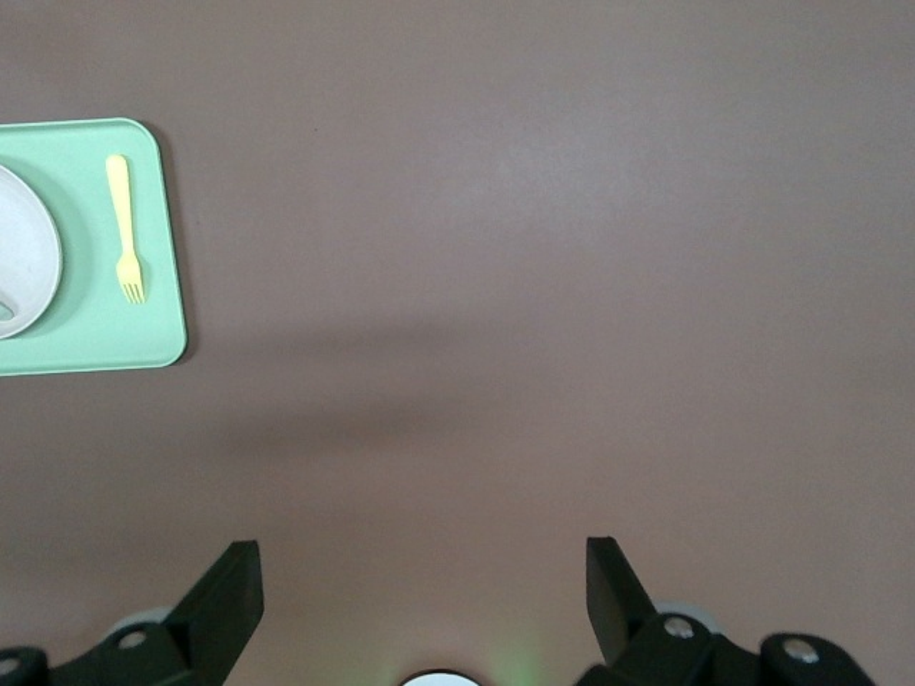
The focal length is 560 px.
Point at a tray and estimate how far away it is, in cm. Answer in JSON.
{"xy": [90, 329], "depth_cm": 61.7}
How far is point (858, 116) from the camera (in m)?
0.571
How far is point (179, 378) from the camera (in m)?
0.632
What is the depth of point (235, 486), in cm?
65.7
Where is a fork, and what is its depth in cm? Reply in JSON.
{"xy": [116, 165], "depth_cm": 58.0}
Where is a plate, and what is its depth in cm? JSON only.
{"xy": [30, 242], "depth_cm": 59.8}
